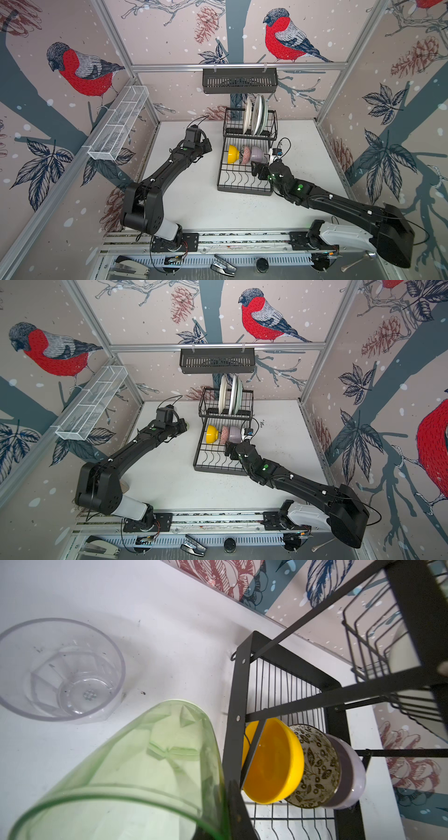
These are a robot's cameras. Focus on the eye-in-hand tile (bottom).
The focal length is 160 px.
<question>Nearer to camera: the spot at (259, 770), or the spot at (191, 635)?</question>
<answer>spot at (259, 770)</answer>
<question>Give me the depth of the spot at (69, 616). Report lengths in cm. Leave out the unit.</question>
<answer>21.5</answer>
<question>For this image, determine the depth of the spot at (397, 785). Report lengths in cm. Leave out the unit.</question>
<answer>56.1</answer>
